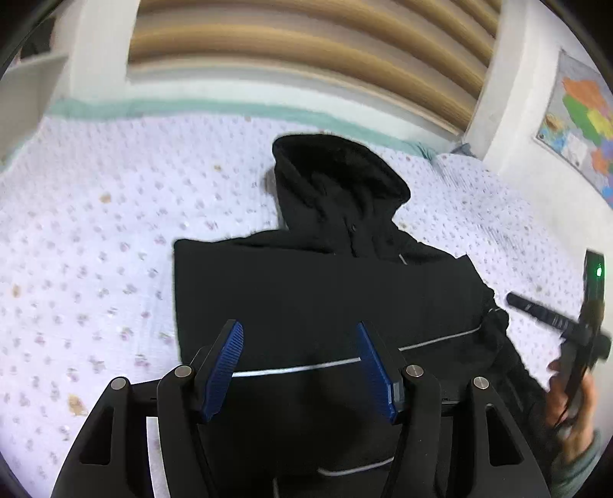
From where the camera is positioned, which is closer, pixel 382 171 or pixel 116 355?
pixel 116 355

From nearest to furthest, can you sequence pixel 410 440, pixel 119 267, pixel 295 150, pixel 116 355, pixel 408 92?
pixel 410 440 < pixel 116 355 < pixel 119 267 < pixel 295 150 < pixel 408 92

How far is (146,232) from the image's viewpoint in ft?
1.043

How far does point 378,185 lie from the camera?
0.444m

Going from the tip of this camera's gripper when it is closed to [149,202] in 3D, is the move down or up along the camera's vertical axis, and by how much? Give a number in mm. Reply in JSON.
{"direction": "up", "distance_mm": 145}

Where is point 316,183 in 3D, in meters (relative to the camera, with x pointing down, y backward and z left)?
(-0.149, -0.431, -0.027)

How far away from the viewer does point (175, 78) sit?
51.8 cm

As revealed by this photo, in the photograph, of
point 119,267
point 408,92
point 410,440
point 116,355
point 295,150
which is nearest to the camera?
point 410,440

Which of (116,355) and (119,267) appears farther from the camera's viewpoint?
(119,267)

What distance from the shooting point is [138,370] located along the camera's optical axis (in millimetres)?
191

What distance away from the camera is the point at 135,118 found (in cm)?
51.5

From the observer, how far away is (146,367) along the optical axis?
19.7 cm

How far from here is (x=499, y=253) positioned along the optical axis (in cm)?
57.8

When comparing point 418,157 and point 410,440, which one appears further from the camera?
point 418,157

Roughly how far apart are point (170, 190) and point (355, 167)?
1.189ft

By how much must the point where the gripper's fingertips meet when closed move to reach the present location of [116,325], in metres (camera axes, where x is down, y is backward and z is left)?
(0.040, -0.081, 0.221)

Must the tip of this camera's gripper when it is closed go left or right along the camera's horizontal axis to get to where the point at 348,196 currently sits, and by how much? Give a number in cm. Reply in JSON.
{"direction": "right", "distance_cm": 9.0}

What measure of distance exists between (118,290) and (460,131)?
1.307 metres

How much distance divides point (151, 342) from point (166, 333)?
2.3 cm

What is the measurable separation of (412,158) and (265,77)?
2.063ft

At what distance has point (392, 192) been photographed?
17.64 inches

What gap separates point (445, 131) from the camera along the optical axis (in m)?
0.825

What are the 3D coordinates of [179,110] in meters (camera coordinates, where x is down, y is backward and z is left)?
(-0.497, -0.584, 0.404)

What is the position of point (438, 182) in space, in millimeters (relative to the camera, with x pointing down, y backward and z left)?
(-306, -762, -515)

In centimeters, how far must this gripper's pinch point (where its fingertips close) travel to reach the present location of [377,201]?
39.0

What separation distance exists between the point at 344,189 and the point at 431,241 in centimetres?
26.1

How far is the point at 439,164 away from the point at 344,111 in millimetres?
441
